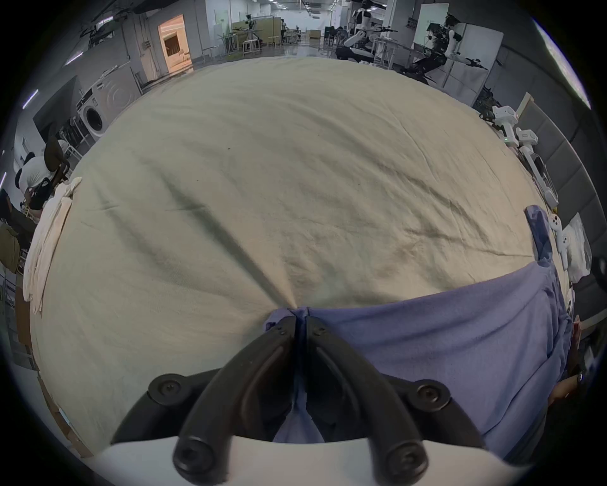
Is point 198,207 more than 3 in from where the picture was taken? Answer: Yep.
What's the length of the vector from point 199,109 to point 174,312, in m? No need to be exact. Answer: Roughly 0.29 m.
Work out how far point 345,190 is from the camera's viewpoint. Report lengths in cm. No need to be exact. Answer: Roughly 13 cm.
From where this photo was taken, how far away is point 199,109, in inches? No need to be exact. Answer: Roughly 8 in.
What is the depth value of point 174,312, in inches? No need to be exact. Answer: Roughly 3 in.
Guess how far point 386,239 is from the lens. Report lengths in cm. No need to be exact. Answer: Roughly 12 cm.
